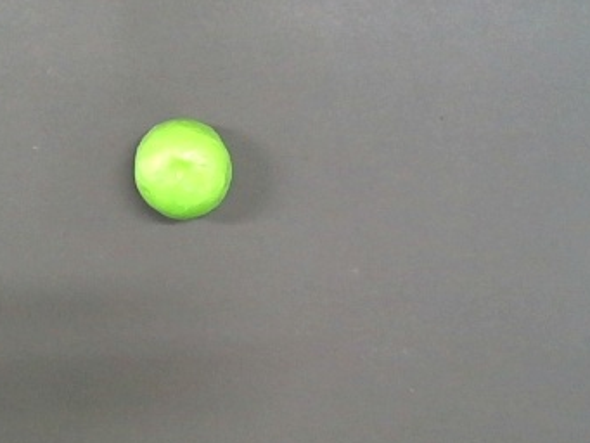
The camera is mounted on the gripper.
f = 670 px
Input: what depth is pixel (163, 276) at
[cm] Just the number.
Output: 58
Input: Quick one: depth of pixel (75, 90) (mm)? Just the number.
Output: 548
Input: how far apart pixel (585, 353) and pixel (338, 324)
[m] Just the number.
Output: 0.23
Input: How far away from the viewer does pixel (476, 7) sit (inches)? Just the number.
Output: 22
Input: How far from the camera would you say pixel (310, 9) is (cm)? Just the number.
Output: 55
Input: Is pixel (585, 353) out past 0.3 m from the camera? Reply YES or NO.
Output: YES
